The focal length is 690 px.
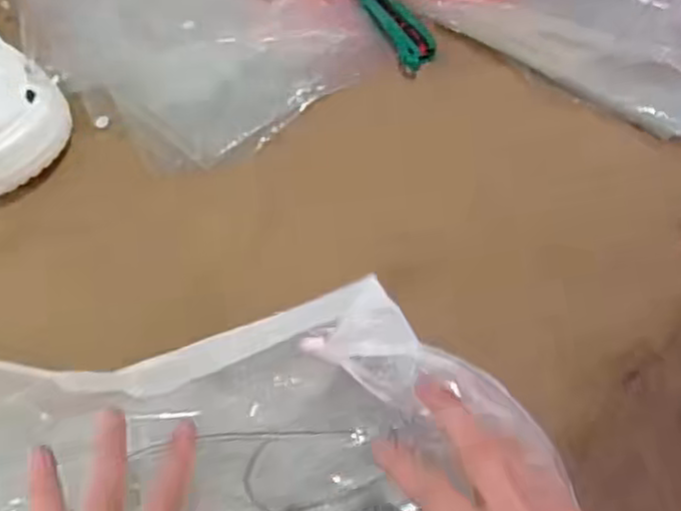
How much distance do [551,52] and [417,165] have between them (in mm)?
155

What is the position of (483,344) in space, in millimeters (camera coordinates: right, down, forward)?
(109, 66, 509)

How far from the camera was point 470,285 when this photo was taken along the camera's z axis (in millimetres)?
528

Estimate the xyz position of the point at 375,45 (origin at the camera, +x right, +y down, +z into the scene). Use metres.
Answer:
(0.036, -0.202, 0.649)

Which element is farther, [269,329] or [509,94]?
[509,94]

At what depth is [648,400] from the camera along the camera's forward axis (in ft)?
1.47

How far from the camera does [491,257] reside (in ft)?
1.73

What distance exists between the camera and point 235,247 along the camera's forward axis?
58.8 cm

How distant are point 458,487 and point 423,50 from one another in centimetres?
41.8

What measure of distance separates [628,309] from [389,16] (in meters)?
0.37

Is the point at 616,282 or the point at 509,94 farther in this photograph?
the point at 509,94

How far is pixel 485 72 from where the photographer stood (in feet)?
1.99

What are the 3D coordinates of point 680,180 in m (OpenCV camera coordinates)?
(0.276, -0.060, 0.513)

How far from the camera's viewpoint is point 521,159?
0.54m

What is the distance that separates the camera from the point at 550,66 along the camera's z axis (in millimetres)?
571

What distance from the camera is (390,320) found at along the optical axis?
437mm

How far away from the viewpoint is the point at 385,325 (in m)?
0.43

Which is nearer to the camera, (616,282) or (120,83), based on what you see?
(616,282)

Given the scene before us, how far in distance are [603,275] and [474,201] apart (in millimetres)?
119

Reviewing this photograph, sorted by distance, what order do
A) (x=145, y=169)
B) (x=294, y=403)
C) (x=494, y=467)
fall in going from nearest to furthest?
(x=494, y=467), (x=294, y=403), (x=145, y=169)

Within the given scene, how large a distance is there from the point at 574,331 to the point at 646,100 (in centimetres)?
20.6

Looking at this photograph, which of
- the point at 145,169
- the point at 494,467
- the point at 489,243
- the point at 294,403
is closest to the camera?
the point at 494,467

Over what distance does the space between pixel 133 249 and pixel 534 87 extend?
0.36 meters
